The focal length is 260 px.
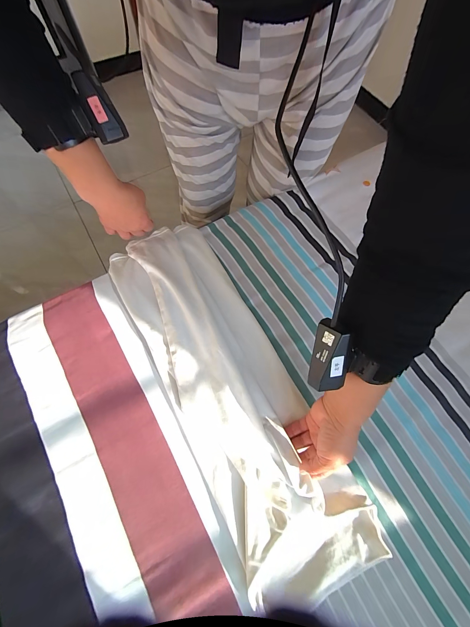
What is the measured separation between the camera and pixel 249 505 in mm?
356

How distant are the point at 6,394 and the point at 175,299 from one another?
12.20 inches

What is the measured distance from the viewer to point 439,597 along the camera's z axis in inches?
13.25

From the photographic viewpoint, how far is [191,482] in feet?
1.23

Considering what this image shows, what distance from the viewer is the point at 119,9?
31.16 inches

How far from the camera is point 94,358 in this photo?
0.43 meters

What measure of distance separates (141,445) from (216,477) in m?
0.12

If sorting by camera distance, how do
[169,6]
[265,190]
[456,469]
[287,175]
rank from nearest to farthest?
[169,6]
[456,469]
[287,175]
[265,190]

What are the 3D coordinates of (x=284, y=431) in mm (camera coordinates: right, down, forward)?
(73, 174, 381)

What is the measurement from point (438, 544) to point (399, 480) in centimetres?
8.5

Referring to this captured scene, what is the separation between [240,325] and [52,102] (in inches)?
14.47

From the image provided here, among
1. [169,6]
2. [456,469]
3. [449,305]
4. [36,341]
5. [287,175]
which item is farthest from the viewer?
[287,175]

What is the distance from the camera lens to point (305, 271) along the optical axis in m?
0.50

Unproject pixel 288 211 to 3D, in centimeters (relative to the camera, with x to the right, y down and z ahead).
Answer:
(11.3, -21.6, 54.4)

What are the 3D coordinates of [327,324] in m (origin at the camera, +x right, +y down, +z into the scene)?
(0.089, 0.010, 0.247)

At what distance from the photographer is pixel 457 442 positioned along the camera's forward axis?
0.40m

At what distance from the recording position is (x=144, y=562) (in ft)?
1.14

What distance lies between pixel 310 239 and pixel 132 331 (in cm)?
38.5

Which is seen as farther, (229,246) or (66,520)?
(229,246)

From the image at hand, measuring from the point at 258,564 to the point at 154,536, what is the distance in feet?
0.47

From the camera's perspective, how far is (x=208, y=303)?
0.44 metres

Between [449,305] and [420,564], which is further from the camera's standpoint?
[420,564]

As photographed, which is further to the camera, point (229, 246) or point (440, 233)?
point (229, 246)
